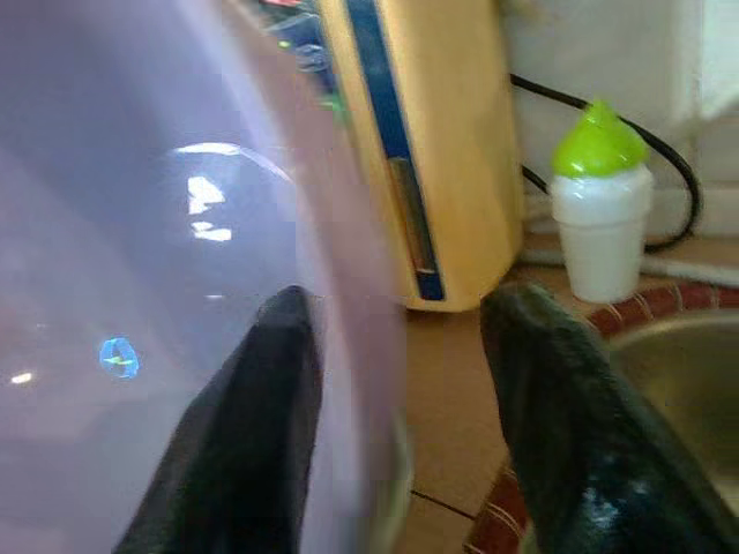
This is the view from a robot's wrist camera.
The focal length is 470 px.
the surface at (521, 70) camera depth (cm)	33.7
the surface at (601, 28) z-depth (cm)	30.3
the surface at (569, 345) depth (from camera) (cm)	7.0
